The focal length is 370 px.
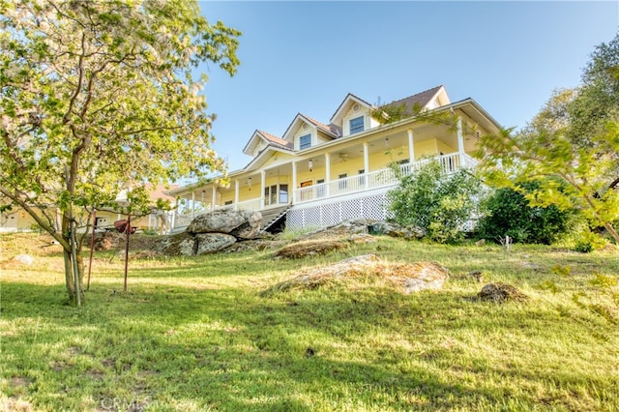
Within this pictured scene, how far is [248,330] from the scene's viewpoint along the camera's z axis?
4.89 meters

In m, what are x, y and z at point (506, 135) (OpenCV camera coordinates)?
(1.27, -0.45, 2.39)

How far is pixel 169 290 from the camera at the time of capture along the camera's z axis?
293 inches

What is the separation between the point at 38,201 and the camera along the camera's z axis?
19.6ft

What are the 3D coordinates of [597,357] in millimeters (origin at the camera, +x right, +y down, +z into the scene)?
(2864, 1506, 3676)

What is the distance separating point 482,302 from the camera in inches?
212

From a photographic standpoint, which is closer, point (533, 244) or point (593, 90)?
point (533, 244)

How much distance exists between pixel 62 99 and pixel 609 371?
8.29 m

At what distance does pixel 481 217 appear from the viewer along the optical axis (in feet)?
39.4

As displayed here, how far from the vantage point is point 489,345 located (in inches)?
160

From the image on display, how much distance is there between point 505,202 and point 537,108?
14.4 meters

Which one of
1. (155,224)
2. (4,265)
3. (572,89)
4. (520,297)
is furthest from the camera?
(155,224)

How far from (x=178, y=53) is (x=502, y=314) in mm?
6039

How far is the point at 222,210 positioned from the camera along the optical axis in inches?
649

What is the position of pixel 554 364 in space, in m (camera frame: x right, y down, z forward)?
(2.35, 1.52, 3.55)

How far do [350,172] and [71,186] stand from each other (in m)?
16.1

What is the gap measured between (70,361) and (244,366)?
176 cm

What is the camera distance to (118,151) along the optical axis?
24.5ft

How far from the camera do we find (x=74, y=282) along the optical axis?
6066mm

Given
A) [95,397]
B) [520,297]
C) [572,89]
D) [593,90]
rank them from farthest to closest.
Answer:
[572,89]
[593,90]
[520,297]
[95,397]

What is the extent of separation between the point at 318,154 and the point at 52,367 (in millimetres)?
16504

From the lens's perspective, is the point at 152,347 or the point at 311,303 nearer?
the point at 152,347

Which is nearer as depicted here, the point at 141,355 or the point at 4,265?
the point at 141,355
